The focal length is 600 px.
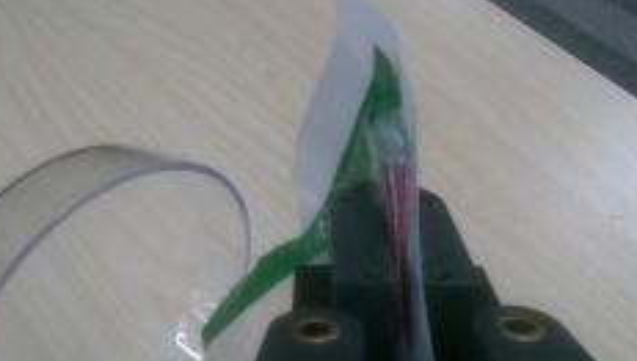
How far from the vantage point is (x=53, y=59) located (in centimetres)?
39.0

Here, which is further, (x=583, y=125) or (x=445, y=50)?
(x=445, y=50)

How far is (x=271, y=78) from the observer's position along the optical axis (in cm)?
40.1

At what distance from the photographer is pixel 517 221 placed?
1.145ft

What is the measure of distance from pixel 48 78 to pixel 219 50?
0.362 ft

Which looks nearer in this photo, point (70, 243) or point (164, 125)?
point (70, 243)

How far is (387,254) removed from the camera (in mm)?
88

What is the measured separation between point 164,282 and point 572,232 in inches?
9.13

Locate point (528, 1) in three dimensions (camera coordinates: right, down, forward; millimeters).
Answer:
(574, -491, 1640)

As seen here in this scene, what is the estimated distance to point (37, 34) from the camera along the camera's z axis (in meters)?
0.403

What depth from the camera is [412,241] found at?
0.293 ft

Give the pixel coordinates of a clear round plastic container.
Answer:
[84, 301]

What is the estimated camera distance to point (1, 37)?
39.8cm

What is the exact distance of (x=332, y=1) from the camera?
18.17 inches

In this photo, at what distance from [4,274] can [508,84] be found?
383mm

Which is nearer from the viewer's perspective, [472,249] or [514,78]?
[472,249]

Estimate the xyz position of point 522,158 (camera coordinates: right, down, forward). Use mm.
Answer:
(131, -14, 382)

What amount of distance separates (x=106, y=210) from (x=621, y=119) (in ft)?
1.129
